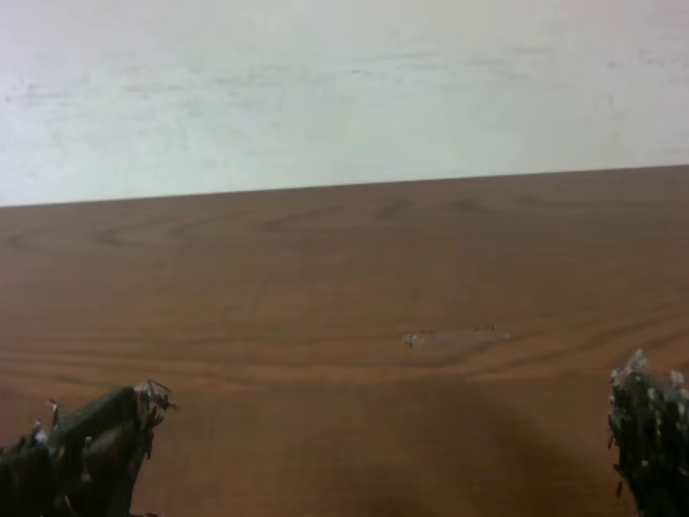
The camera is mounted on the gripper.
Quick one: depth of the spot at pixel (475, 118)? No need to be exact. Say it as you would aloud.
Five hundred sixty-four millimetres.
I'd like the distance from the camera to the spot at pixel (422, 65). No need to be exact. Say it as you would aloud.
Five hundred thirty-seven millimetres.
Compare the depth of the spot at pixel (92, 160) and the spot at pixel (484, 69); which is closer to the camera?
The spot at pixel (484, 69).
